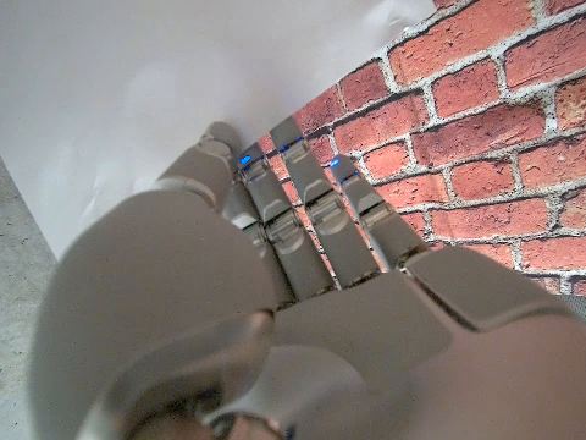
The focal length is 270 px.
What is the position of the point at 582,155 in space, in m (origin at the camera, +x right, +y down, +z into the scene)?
(0.395, -0.080, 0.354)

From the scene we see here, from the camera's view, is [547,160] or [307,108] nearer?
[547,160]

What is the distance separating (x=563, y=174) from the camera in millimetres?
372

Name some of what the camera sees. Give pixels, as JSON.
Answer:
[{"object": "white sheet", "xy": [141, 110]}]

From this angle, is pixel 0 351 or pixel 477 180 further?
pixel 0 351

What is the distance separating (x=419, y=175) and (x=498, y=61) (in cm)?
18.9

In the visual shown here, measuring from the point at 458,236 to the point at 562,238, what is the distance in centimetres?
14.2

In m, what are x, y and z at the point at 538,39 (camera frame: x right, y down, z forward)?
(0.318, -0.214, 0.342)

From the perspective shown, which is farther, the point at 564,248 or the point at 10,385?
the point at 10,385

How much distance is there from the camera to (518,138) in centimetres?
39.0

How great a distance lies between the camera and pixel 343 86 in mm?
511

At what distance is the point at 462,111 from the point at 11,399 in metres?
1.148

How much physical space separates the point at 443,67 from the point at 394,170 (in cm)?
17.3

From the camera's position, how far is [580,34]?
0.321 m

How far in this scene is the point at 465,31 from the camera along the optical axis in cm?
37.9

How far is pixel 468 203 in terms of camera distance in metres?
0.460

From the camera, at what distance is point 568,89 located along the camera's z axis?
343mm

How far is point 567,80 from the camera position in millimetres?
343
